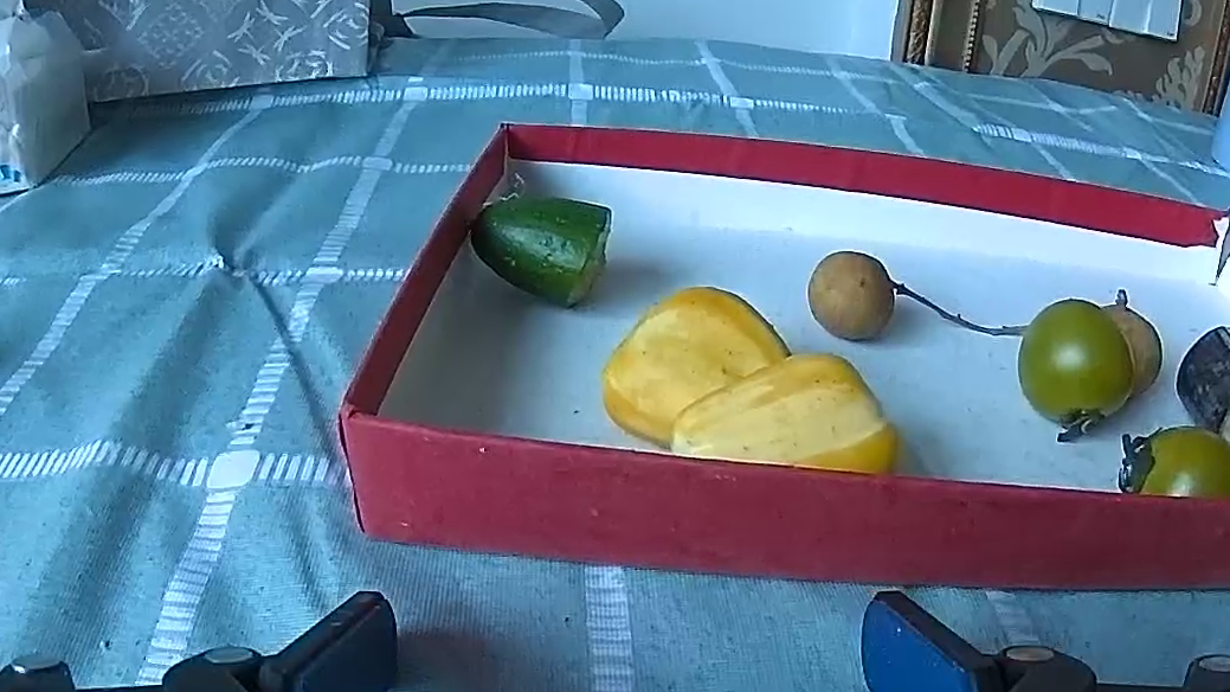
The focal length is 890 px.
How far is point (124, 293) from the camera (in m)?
0.268
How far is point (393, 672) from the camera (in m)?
0.143
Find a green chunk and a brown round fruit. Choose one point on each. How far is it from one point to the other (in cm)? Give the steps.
Green chunk: at (547, 251), depth ~ 25.7 cm
Brown round fruit: at (851, 295), depth ~ 25.3 cm
Gap across the image ~ 9.0 cm
Depth gap = 25.7 - 25.3 = 0.4 cm
Distance = sqrt(gap across the image**2 + depth gap**2) = sqrt(9.0**2 + 0.4**2) = 9.0 cm
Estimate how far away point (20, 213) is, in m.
0.319
